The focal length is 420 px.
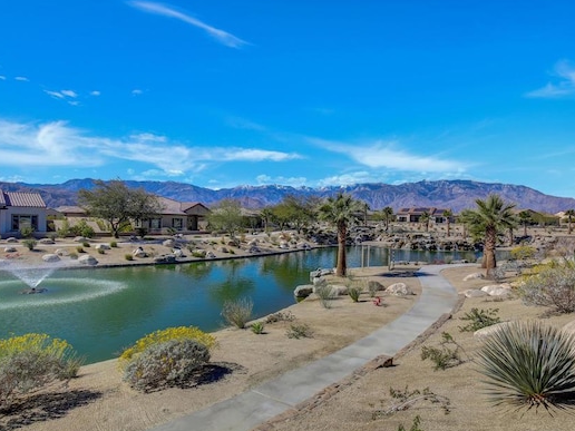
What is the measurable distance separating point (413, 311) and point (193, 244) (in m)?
38.6

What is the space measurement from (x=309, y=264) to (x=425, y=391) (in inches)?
1531

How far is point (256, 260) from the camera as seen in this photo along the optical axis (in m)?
49.3

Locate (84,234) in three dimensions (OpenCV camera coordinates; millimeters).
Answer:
(-25980, 2460, 55432)

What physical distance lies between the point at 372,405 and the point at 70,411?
5539 millimetres

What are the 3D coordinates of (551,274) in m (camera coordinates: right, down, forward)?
(8.83, 1.98, 13.77)

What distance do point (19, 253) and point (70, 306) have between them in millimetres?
21401

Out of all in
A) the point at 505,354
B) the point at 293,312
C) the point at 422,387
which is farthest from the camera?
the point at 293,312

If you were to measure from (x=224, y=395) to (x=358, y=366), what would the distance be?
11.6 feet

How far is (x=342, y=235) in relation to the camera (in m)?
30.9

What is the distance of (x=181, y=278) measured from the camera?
33.3 meters

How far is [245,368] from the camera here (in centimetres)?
1027

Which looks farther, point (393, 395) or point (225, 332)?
point (225, 332)

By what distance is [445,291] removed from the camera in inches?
892

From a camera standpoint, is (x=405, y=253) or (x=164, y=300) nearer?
(x=164, y=300)

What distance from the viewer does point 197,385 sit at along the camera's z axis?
9115 mm

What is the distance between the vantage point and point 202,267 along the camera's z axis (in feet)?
134

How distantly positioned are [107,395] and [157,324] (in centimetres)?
1059

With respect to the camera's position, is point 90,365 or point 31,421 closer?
point 31,421

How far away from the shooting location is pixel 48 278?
31.4 m

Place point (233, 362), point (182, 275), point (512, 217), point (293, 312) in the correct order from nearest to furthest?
1. point (233, 362)
2. point (293, 312)
3. point (512, 217)
4. point (182, 275)

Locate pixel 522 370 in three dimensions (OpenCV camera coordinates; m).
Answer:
(3.67, 2.43, 6.44)

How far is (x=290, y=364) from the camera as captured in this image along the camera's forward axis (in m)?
10.6
